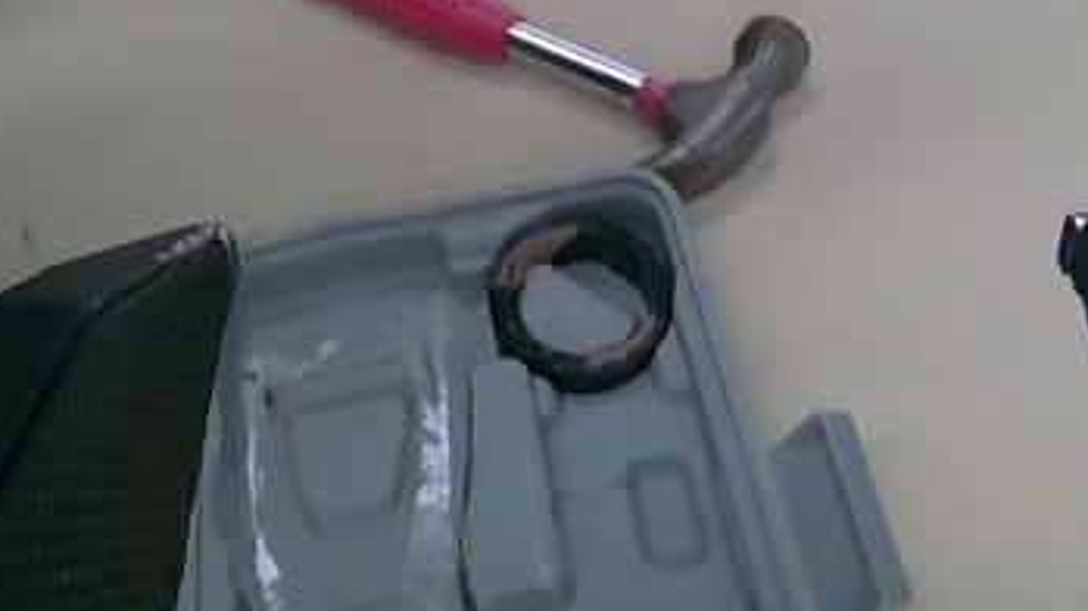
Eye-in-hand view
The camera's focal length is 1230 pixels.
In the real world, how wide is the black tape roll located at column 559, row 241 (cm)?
I'd put it at 4.3 centimeters.
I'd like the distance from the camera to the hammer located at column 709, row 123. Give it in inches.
Approximately 12.5 inches.
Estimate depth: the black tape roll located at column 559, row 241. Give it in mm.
Around 298 millimeters.
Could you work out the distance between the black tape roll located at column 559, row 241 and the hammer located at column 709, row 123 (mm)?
53 millimeters
